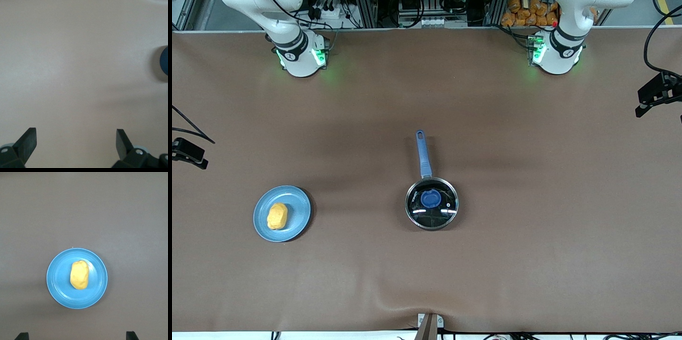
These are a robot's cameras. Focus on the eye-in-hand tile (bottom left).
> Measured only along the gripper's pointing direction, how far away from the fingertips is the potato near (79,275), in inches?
13
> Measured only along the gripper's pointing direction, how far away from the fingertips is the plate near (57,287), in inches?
15
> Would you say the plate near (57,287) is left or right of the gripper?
left
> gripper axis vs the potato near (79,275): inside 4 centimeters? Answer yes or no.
yes
